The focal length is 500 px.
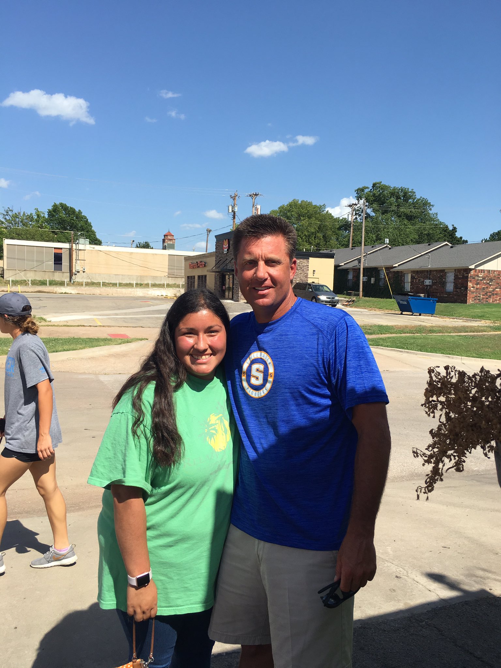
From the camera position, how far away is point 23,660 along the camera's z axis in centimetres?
248

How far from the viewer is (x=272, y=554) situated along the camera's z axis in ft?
5.84

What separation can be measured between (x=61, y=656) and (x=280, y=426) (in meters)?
1.81

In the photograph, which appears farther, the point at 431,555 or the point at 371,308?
the point at 371,308

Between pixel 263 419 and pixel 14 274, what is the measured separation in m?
72.1

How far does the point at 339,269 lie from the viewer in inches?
2007

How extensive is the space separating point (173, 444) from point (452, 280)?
39.7m

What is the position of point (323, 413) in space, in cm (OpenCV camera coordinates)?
(26, 28, 177)

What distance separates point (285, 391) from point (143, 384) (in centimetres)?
51

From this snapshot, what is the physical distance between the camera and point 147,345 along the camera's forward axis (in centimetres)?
1432

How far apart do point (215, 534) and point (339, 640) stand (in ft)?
1.86

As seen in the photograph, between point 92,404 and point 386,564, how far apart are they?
5572mm

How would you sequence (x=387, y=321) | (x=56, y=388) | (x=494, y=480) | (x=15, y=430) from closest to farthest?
(x=15, y=430)
(x=494, y=480)
(x=56, y=388)
(x=387, y=321)

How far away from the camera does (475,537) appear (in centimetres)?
389

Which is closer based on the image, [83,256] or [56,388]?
[56,388]

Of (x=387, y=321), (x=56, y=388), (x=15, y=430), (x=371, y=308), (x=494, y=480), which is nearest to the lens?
(x=15, y=430)

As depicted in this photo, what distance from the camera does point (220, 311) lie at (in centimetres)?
200

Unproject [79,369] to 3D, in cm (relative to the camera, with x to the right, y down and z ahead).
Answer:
(-367, 77, 1077)

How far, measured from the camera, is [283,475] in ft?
5.86

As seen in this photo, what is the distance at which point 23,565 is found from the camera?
3.41m

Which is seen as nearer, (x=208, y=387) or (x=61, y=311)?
(x=208, y=387)

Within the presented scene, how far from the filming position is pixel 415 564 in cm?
346

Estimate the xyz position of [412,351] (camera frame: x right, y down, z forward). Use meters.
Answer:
(4.45, 0.49, 13.78)
